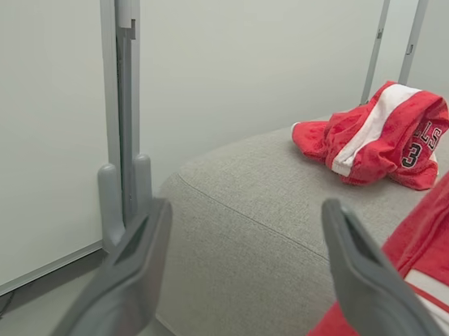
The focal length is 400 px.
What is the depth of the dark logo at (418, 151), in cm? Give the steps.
Real span ≈ 5.5 cm
Edges: (411, 167), (432, 125)
Apparent span = √((432 − 411)² + (167 − 125)²) = 47 px
Depth = focal length × real span ÷ apparent span = 400 × 5.5 ÷ 47 = 46.8 cm
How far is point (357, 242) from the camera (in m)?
0.084
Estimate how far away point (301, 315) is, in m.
0.393
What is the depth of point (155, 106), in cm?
79.7
